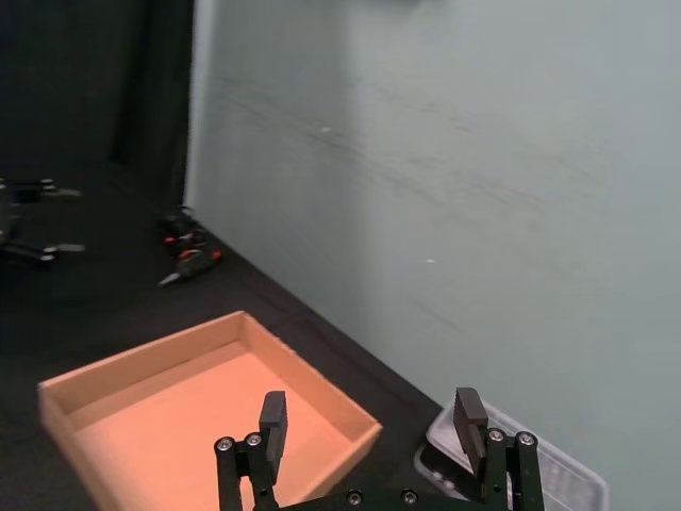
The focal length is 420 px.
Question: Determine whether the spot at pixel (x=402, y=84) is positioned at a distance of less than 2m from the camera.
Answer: Yes.

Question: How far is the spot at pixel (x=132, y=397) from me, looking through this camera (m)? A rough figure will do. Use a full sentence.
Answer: Looking through the camera, the spot at pixel (x=132, y=397) is about 0.38m away.

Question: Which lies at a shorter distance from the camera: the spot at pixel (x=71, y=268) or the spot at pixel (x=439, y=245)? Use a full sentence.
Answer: From the camera's viewpoint, the closer of the spot at pixel (x=71, y=268) and the spot at pixel (x=439, y=245) is the spot at pixel (x=71, y=268).

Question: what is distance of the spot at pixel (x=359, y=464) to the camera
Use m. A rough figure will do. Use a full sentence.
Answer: Relative to the camera, the spot at pixel (x=359, y=464) sits at a depth of 0.39m.

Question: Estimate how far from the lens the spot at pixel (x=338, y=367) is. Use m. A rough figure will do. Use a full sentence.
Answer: In this image, the depth of the spot at pixel (x=338, y=367) is roughly 0.50m.

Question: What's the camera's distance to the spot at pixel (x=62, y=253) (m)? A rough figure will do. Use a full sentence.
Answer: The camera depth at the spot at pixel (x=62, y=253) is 0.39m.

